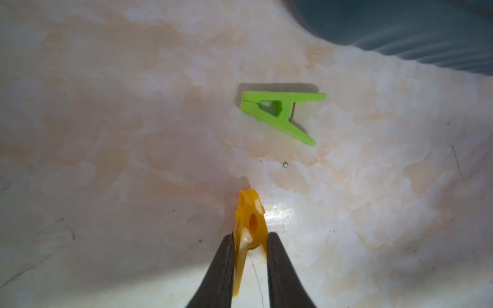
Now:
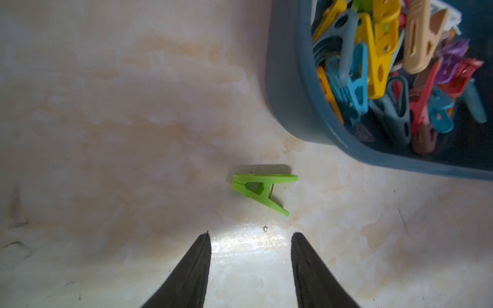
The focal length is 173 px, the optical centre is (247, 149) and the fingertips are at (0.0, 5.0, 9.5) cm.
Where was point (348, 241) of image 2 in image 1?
[386, 183]
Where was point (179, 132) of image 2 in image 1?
[167, 37]
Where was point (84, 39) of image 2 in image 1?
out of view
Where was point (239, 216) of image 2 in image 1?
[253, 148]
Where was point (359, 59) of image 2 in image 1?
out of view
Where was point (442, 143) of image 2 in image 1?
out of view
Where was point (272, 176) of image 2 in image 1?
[293, 92]
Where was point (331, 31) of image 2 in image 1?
out of view
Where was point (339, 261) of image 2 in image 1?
[375, 207]
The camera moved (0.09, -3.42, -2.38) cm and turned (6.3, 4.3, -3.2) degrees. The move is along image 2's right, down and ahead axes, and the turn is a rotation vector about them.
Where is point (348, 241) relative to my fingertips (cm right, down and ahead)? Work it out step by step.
In image 1: (386, 183)
Lens distortion: small, but non-square pixels can throw off triangulation
Depth ≈ 15.4 cm
Right of the camera ≈ 9.0 cm
Down from the camera ≈ 7.8 cm
From the fingertips = (right, down, depth) − fingertips = (9.0, 7.8, 15.4) − (0.0, 5.0, 9.5) = (9.0, 2.8, 5.9) cm
Would the fingertips close on that exact spot? no
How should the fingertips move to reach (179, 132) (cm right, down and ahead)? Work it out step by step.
In image 1: (167, 37)
Lens distortion: small
Without the rotation = (167, 37) rotated by (-6.3, -4.3, 3.2) degrees = (162, 55)
Disparity in y = 55 − 132 = -77 px
Pixels from centre = 55 − 149 = -94 px
Depth = (focal length × move down − pixels from centre × move ahead) / disparity = (173 × (-3.42) − (-94) × (-2.38)) / (-77) = (-591.66 − 223.72) / (-77) = -815.38 / (-77) = 10.6 cm
Right of the camera = (x − centre x) × depth / focal length = (179 − 247) × 10.6 / 173 = -4.2 cm
Down from the camera = (y − centre y) × depth / focal length = (132 − 149) × 10.6 / 173 = -1.0 cm
From the fingertips = (right, down, depth) − fingertips = (-4.2, -1.0, 10.6) − (0.0, 5.0, 9.5) = (-4.2, -6.0, 1.1) cm
Would the fingertips close on that exact spot? no
